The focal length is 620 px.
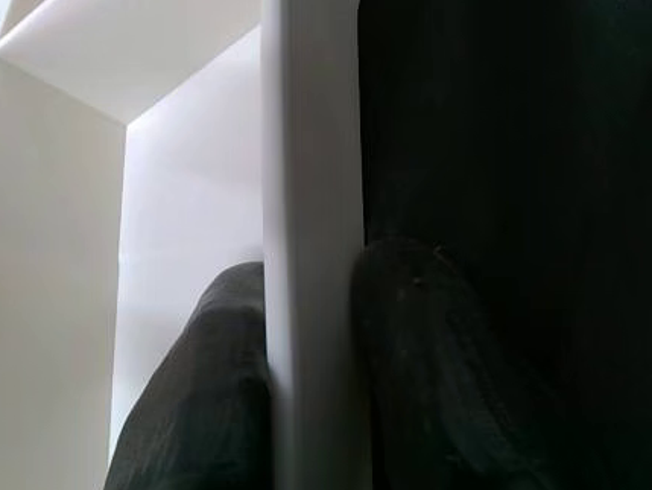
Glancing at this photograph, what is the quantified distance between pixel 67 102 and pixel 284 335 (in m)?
0.093

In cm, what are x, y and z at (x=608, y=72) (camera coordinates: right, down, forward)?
(4.3, -2.7, 9.8)

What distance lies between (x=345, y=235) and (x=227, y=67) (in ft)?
0.205

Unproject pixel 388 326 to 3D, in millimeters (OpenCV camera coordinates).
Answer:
(7, 9, 73)

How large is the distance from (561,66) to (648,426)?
56 millimetres

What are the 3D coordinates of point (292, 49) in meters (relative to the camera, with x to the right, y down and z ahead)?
(-0.004, -0.025, 0.078)

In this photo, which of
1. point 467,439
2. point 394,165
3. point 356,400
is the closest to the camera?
point 467,439

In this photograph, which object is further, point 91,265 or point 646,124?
point 91,265

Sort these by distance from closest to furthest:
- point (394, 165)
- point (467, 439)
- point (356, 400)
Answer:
point (467, 439), point (356, 400), point (394, 165)

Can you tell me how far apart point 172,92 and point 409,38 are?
5.8 centimetres

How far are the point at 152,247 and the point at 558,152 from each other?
0.083 meters

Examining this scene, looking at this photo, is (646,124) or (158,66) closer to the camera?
(646,124)

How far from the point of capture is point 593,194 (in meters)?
0.095

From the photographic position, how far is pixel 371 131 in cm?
11.1

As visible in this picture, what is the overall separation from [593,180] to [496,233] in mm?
16

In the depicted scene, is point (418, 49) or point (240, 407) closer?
point (240, 407)

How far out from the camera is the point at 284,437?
0.214 ft

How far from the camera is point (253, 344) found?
69 mm

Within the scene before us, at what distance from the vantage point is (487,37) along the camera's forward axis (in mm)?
109

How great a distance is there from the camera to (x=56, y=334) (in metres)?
0.117

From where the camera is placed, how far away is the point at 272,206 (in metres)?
0.072

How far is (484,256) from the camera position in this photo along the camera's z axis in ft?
0.325

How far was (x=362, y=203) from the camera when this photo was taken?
4.23 inches
